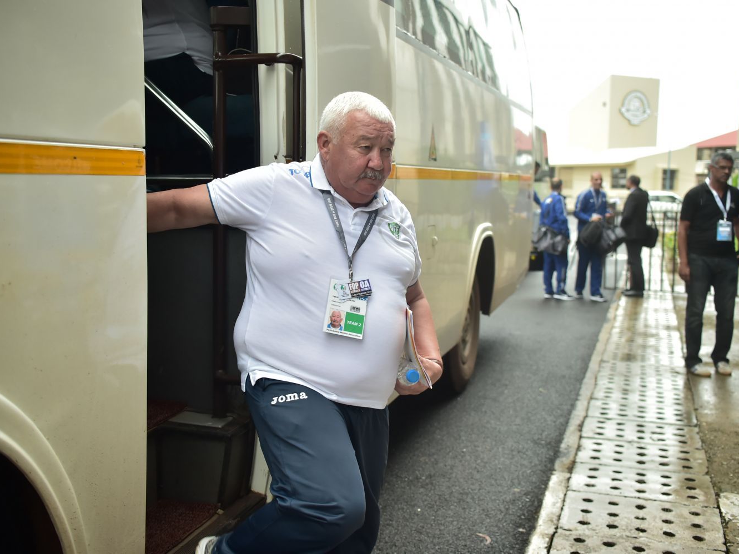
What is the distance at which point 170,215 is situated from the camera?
2.52 metres

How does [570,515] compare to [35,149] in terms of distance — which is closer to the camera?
[35,149]

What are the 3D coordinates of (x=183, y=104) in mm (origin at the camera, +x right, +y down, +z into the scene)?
(-838, -777, 3517)

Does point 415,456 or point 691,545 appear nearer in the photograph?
point 691,545

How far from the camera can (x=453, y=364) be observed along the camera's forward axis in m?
6.34

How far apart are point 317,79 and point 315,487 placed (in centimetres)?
163

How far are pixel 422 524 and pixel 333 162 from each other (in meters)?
2.30

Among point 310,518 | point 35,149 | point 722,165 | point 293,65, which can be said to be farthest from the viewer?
point 722,165

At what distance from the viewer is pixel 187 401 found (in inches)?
128

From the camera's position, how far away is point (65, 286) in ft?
6.59

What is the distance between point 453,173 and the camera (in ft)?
17.2

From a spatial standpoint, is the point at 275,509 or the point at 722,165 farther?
the point at 722,165

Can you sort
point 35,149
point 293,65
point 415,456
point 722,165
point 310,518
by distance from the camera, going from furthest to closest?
point 722,165
point 415,456
point 293,65
point 310,518
point 35,149

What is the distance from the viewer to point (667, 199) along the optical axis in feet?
152

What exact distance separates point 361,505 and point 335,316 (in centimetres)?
60

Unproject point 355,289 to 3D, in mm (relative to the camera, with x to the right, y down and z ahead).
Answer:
(-45, 41, 2551)

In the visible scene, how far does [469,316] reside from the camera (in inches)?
266

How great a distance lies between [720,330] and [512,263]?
1983 millimetres

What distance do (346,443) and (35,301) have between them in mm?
1079

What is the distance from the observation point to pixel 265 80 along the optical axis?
3.01 m

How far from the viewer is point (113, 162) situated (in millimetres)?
2139

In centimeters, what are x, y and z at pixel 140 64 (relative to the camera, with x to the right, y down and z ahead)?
(-65, -60, 221)

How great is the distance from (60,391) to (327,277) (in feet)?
2.92
